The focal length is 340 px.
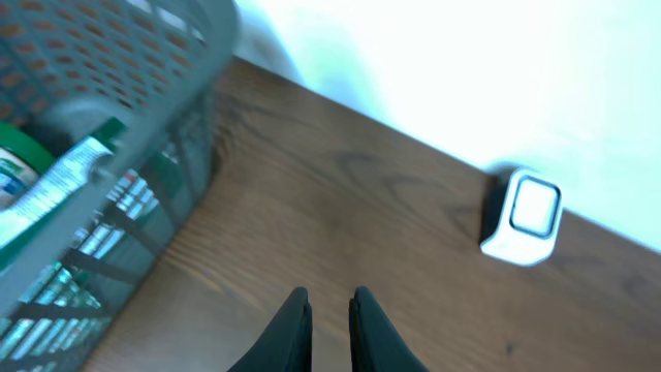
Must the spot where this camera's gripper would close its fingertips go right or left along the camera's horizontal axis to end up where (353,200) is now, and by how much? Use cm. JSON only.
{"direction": "right", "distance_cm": 3.3}

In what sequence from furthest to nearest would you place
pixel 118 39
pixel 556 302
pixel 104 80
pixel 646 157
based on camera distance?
pixel 556 302, pixel 646 157, pixel 104 80, pixel 118 39

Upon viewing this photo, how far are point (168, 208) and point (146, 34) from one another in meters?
0.168

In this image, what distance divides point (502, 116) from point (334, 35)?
266 mm

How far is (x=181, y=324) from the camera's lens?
0.407 m

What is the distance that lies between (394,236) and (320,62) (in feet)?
0.955

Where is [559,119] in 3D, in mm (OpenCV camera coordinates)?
(305, -90, 448)

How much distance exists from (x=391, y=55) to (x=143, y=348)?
0.486 m

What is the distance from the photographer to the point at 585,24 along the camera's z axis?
1.133 feet

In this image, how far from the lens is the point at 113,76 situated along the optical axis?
0.404 meters

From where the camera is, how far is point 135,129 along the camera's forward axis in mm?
193

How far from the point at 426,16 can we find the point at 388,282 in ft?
1.156

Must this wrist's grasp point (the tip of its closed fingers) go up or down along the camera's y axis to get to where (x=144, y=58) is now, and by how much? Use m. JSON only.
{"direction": "up", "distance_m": 0.166}

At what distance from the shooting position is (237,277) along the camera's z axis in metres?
0.442

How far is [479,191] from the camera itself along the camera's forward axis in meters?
0.573

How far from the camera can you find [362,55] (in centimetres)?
48.2

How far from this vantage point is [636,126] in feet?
1.365

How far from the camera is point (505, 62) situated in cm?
41.2

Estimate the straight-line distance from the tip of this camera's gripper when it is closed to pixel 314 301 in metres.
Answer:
0.375

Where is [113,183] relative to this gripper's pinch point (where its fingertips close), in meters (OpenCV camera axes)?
(-0.120, -0.035, 0.088)

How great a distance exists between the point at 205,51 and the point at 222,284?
30.7cm

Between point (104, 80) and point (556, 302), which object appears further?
point (556, 302)

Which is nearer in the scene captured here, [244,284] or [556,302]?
[244,284]

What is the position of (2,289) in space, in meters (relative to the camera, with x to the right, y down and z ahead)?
(-0.156, 0.049, 0.157)

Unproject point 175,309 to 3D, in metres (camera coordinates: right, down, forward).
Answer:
(-0.195, 0.153, 0.413)

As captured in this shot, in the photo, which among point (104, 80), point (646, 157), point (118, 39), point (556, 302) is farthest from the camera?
point (556, 302)

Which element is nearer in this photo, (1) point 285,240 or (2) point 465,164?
(1) point 285,240
